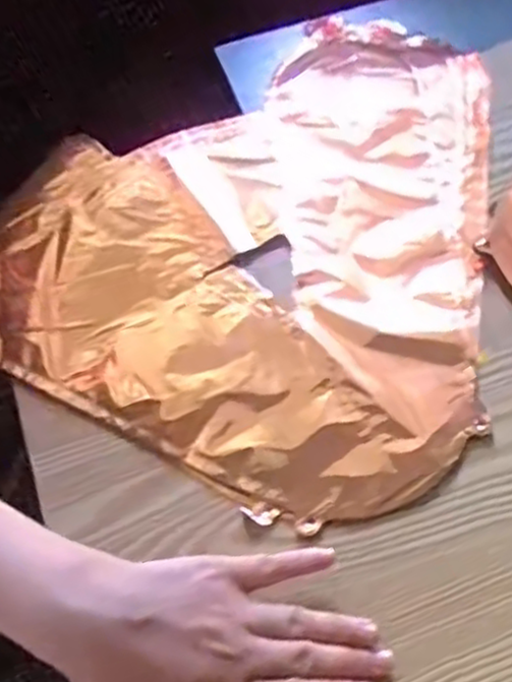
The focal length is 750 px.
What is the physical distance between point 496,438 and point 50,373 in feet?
0.889

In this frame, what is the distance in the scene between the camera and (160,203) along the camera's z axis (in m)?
0.533

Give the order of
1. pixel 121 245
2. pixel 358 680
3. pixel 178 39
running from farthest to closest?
pixel 178 39, pixel 121 245, pixel 358 680

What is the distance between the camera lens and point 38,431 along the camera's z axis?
0.458 m

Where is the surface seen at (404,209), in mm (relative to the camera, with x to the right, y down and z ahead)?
(101, -87, 508)

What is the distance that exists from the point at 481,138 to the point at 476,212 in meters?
0.071

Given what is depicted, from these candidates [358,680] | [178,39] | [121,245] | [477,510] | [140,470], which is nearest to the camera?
[358,680]

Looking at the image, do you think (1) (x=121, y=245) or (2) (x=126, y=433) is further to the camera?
(1) (x=121, y=245)

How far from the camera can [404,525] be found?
1.287ft

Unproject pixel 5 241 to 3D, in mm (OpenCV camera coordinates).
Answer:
(-164, -64, 534)

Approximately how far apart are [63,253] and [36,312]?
0.144 ft

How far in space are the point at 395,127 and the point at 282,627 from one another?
1.189 ft

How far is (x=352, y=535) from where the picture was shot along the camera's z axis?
392mm

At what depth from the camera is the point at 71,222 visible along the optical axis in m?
0.530

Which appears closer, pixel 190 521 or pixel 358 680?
pixel 358 680

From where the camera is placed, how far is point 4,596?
0.343 m

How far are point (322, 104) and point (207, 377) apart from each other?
0.791 feet

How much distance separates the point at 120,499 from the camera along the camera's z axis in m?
0.425

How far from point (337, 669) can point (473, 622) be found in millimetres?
75

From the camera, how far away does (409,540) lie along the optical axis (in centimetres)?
38.7

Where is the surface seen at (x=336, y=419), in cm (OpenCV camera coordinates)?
(4.7, 4.6, 42.9)

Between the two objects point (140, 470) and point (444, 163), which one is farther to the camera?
point (444, 163)

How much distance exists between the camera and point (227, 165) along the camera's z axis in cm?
54.9
